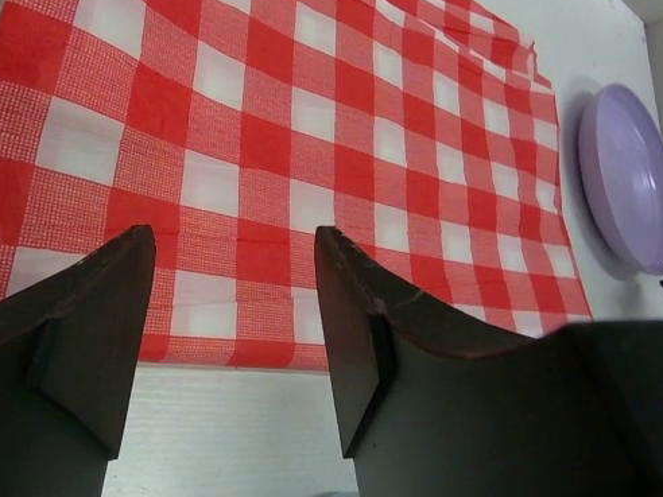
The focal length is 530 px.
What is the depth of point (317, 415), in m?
0.268
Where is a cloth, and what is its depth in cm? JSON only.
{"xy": [224, 69], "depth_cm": 25.9}
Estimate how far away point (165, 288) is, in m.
0.214
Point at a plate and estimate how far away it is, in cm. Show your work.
Pixel: (625, 163)
Opposite edges: (605, 87), (652, 273)
Size in the image = √((652 − 605)² + (273 − 87)²) = 192 px
Actual size ≈ 19.3 cm
Depth = focal length × actual size / size in the image = 530 × 19.3 / 192 = 53.3 cm
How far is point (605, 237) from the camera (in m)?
0.492
